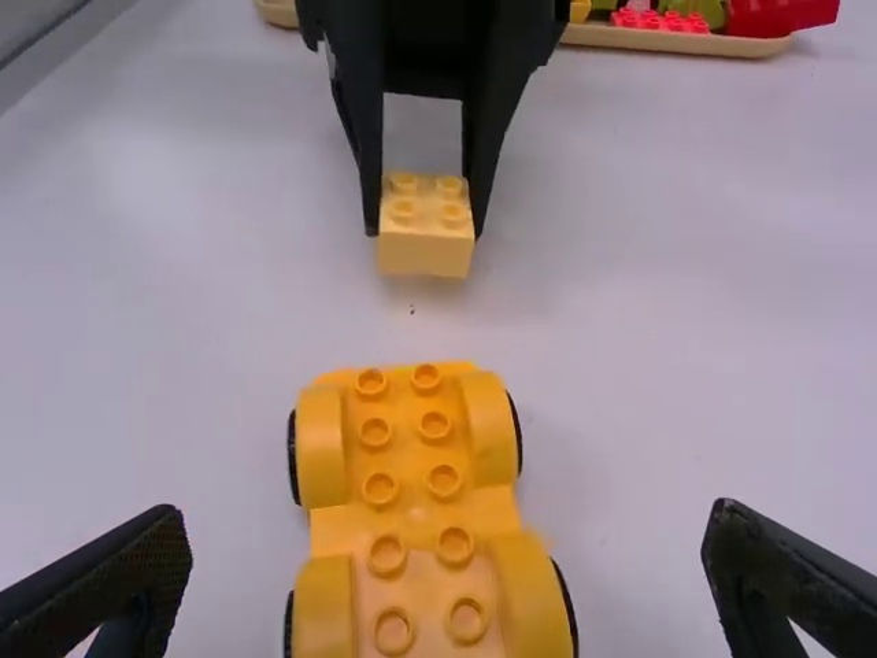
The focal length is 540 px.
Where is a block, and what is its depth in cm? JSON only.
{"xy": [425, 229], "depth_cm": 17.9}
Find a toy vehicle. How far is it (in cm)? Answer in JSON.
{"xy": [425, 565], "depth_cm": 12.3}
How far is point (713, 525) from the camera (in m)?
0.092
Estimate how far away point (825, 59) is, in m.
0.367
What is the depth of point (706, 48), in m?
0.352
